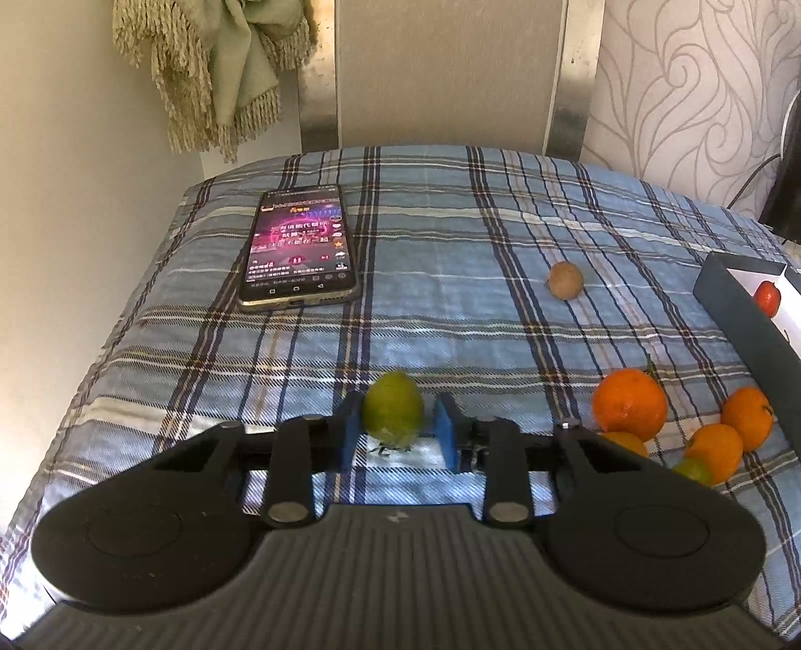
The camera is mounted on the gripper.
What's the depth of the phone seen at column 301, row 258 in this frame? Its depth is about 244mm.
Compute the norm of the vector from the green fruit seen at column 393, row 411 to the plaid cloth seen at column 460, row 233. Somewhere around 185mm.
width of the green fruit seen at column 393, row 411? About 27mm.
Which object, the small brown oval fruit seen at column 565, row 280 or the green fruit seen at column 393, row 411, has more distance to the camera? It would be the small brown oval fruit.
